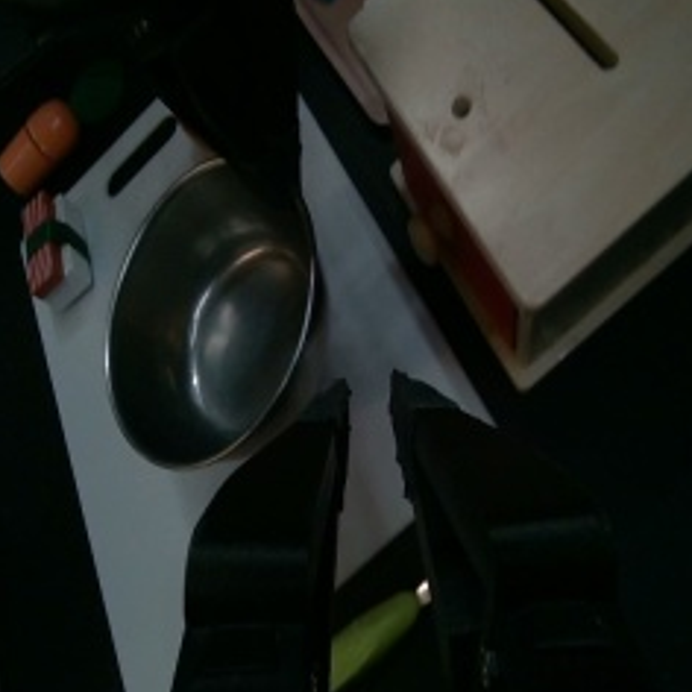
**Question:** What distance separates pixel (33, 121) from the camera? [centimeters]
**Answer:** 41.1

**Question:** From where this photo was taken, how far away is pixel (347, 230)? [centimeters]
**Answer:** 31.6

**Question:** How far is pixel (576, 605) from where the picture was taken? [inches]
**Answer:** 2.8

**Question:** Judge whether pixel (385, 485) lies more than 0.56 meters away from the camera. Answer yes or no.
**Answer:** No.

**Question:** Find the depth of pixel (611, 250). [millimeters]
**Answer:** 161

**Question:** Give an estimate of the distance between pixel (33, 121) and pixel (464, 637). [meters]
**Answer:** 0.480

